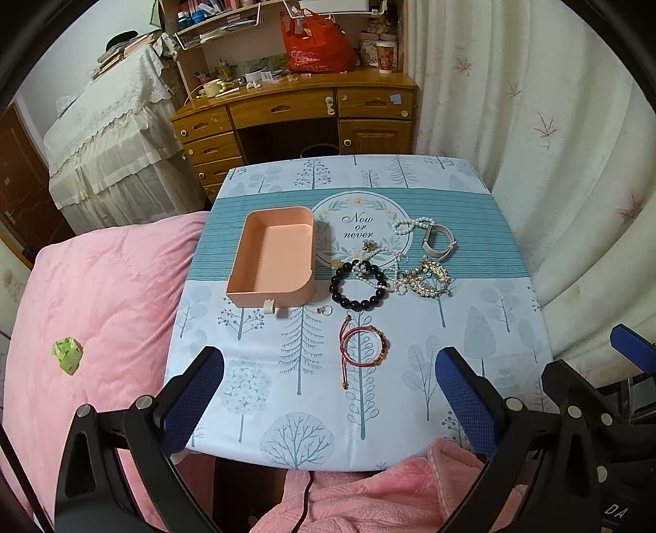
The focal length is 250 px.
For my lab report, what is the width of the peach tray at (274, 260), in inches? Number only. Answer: 5.3
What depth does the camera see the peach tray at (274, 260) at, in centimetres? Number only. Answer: 43.6
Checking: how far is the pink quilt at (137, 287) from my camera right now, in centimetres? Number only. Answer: 59.7
